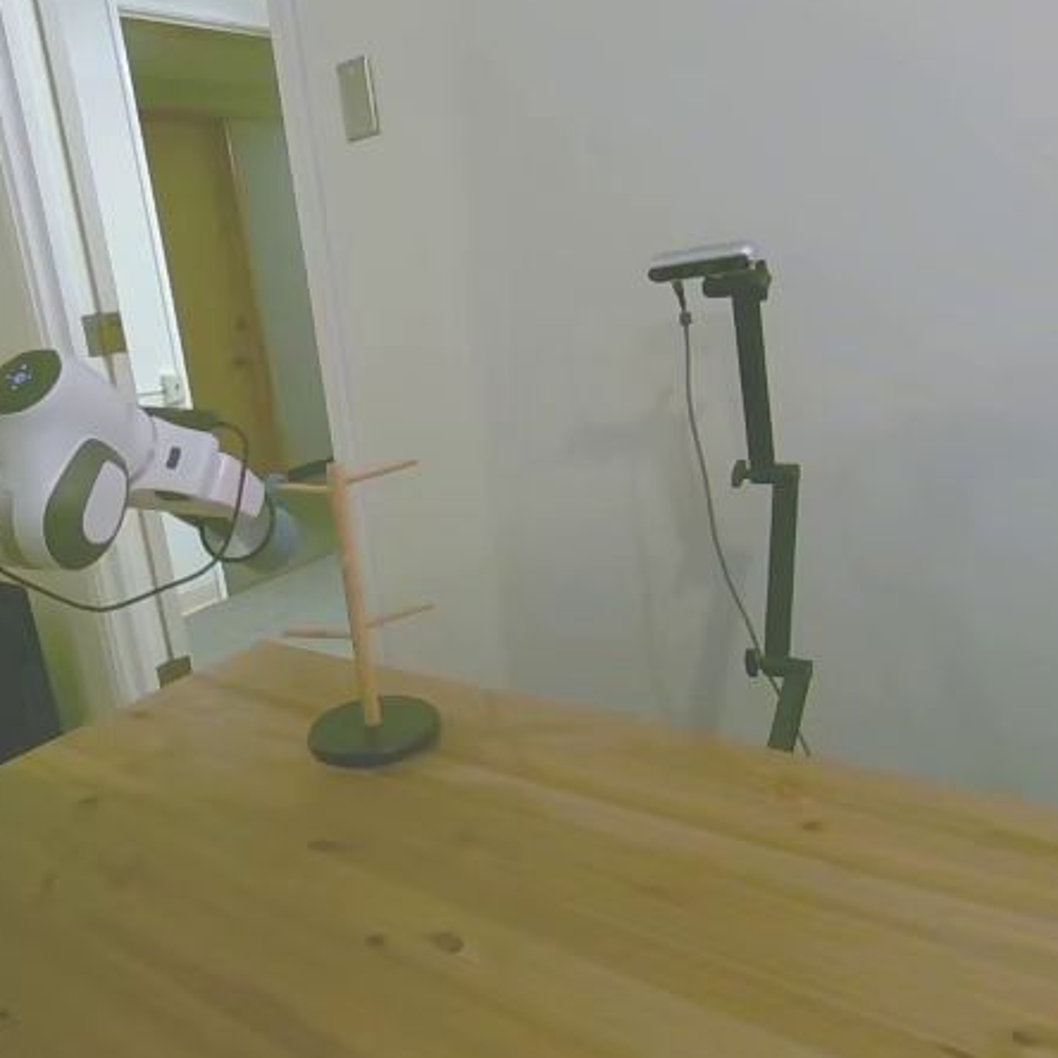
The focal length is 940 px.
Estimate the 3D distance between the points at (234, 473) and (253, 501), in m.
0.040
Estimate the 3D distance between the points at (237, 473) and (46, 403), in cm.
20.3
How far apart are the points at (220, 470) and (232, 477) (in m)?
0.014
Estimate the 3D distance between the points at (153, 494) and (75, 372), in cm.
14.3
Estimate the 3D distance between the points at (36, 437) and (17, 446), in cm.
1.7
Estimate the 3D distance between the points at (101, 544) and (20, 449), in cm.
9.9
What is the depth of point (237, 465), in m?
0.898
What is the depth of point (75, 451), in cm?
76.4
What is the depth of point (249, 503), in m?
0.916
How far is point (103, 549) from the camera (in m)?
0.783
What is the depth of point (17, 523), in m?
0.751
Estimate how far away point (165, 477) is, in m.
0.860
